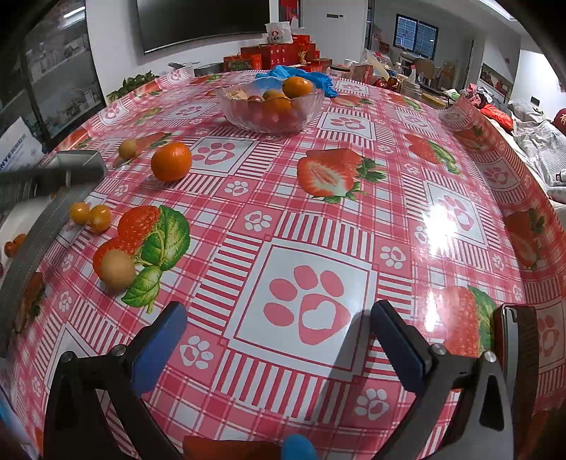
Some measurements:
the point at (226,139) depth (from camera) (centimetres) = 22.6
camera-to-tan round fruit at pixel (117,269) distance (centimetres) = 10.9
the blue cloth at pixel (321,82) depth (from camera) (centimetres) = 34.2
closer: the point at (152,187) or the point at (458,255) = point at (458,255)
the point at (242,68) rearward offset from the point at (289,392) (centimetres) = 140.9
the point at (366,125) distance from viewpoint (centimetres) = 25.5
lens-to-point at (390,201) distance (centimetres) = 16.5
distance the point at (289,392) to the tan round fruit at pixel (117,269) (centimetres) = 12.2
